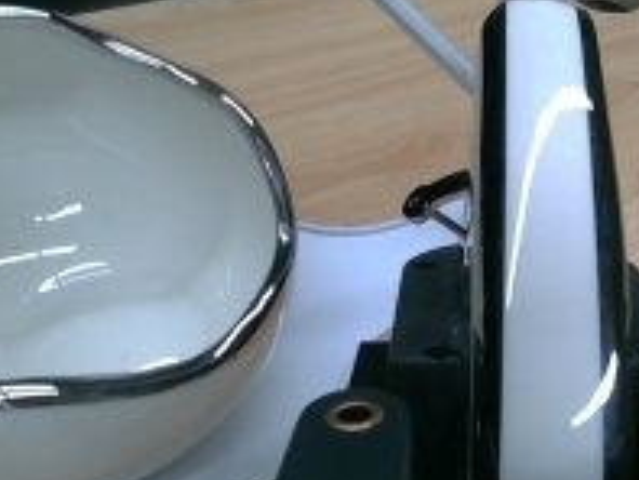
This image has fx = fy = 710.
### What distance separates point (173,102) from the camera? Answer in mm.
228 mm

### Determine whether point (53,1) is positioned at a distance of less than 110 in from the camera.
yep

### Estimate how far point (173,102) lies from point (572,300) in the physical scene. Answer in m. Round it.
0.18 m

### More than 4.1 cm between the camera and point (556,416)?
yep

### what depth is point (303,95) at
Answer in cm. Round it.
37 cm

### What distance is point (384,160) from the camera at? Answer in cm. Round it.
33 cm

